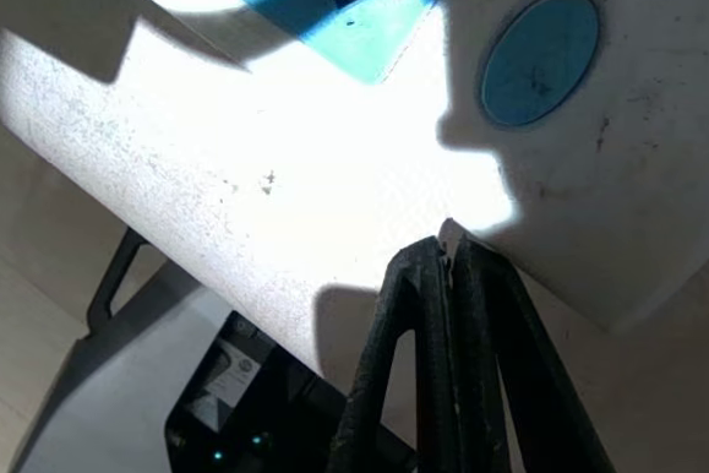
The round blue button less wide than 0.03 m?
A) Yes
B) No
A
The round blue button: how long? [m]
0.02 m
